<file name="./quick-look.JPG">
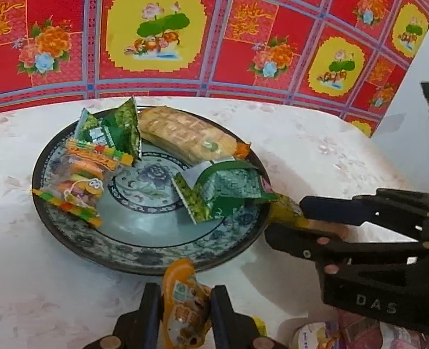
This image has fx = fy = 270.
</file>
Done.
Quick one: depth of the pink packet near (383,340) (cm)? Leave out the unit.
10.9
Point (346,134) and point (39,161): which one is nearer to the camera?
point (39,161)
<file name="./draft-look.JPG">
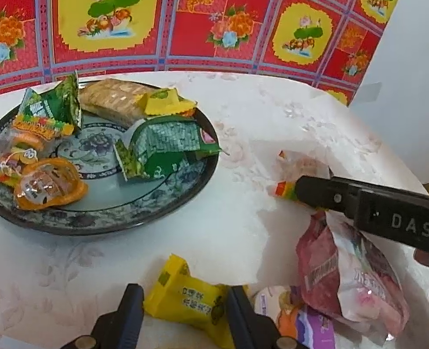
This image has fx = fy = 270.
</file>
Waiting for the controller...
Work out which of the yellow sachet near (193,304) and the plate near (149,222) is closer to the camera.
yellow sachet
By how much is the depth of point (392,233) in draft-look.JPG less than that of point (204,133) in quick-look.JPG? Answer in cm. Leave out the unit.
12.0
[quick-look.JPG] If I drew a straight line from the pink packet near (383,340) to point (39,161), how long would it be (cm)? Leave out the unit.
25.4
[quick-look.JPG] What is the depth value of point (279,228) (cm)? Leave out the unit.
17.0
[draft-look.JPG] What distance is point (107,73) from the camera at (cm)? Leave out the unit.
31.2
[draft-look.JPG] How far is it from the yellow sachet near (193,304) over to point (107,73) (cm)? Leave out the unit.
30.5
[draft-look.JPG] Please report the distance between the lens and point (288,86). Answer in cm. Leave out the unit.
37.0
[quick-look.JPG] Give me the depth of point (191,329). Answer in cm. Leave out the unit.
10.1
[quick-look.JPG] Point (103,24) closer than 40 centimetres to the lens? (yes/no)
yes
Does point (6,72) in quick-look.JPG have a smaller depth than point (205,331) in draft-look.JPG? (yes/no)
no
